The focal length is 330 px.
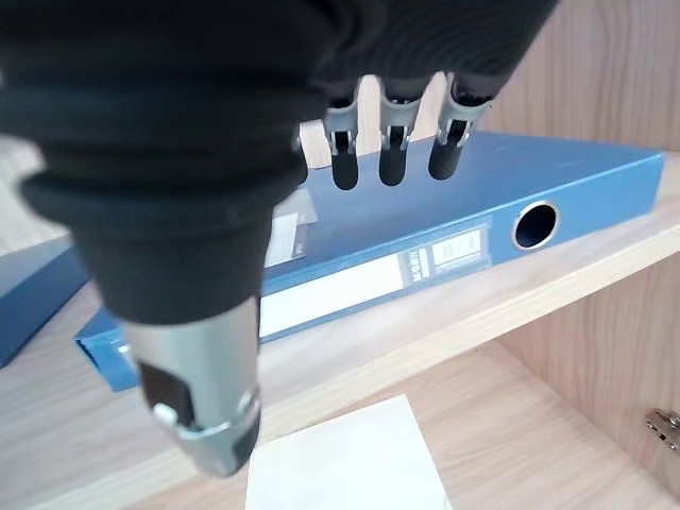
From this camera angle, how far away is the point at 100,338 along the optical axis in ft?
0.505

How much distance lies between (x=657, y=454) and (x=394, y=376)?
0.341 m

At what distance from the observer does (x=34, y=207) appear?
51 mm

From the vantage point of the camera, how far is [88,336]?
0.155 meters

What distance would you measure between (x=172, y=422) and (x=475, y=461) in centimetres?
40.4

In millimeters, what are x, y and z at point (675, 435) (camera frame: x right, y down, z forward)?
(299, 140, 279)

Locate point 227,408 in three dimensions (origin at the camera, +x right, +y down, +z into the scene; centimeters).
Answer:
(-2.2, 3.2, 7.9)

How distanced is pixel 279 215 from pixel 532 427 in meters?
0.381

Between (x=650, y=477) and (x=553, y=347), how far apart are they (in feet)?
0.472

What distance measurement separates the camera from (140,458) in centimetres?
13.5

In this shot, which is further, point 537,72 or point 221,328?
point 537,72

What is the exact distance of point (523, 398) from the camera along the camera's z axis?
0.421m

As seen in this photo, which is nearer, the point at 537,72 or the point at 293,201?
the point at 293,201

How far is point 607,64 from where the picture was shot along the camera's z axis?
0.273m

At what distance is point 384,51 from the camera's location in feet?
0.185

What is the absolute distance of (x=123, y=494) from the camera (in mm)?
135

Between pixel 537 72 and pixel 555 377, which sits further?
pixel 555 377
